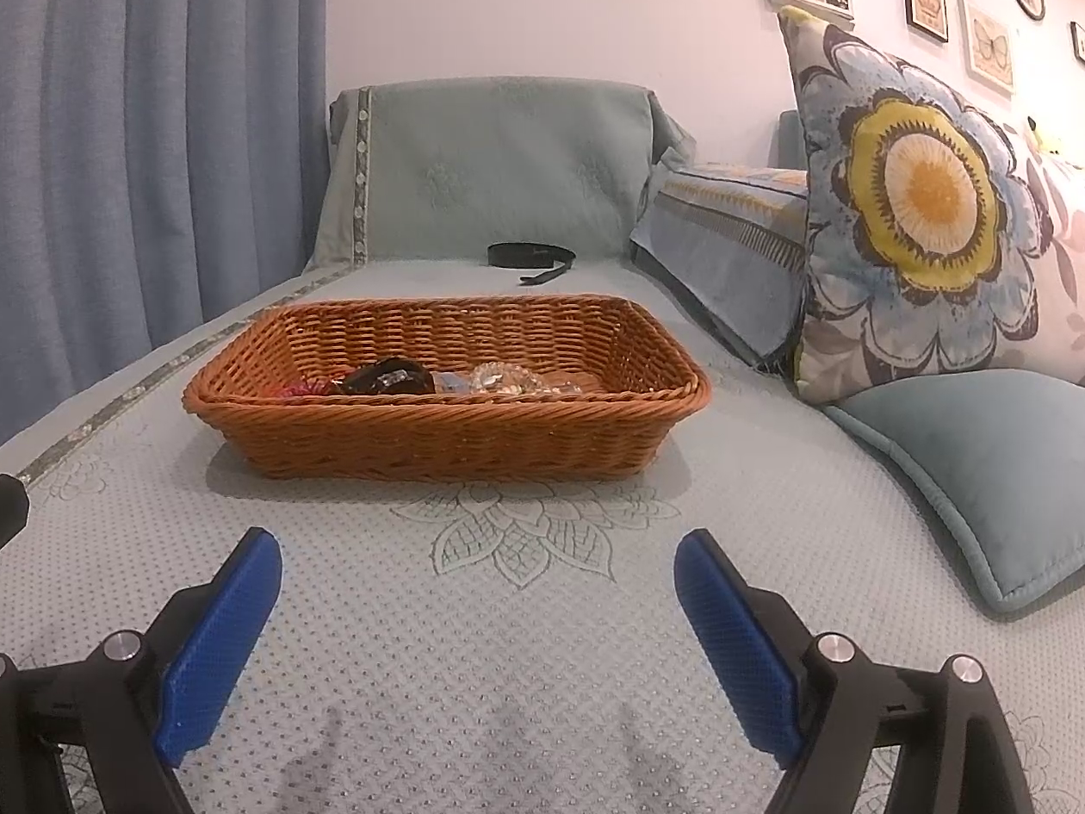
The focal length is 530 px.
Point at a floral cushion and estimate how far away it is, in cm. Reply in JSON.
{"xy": [912, 290], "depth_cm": 32.9}
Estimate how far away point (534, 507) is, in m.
0.274
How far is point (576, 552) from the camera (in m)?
0.242
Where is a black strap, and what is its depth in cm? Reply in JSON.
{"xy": [515, 256], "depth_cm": 107.8}
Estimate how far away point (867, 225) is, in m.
0.341
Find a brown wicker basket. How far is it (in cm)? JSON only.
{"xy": [605, 434], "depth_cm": 26.8}
